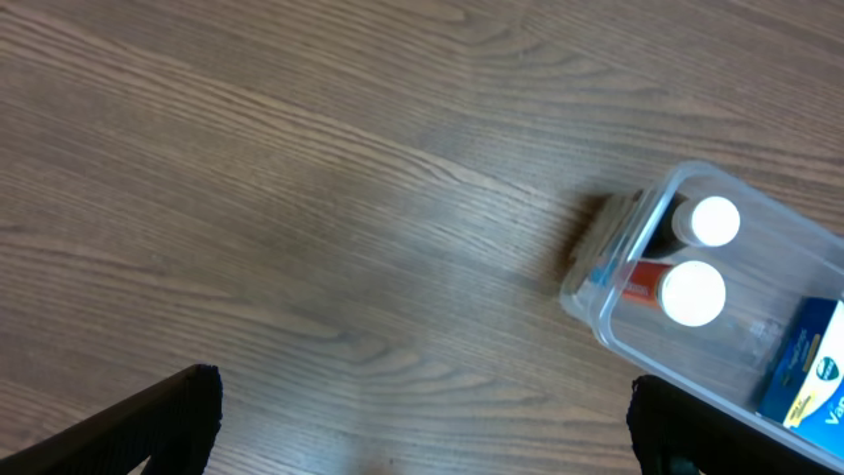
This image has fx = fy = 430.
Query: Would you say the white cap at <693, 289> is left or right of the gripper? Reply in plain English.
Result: I'd say right.
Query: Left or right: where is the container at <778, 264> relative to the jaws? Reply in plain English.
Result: Easy: right.
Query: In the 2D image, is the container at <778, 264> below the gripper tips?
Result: No.
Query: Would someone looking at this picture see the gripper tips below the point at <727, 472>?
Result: No.
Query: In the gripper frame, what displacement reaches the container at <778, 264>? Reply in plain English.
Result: Measured from the fingertips in the gripper's own frame, the container at <778, 264> lies 0.314 m right, 0.113 m down and 0.257 m forward.
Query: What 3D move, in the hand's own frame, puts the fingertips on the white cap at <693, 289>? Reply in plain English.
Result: Move 0.142 m right, 0.050 m down and 0.118 m forward.
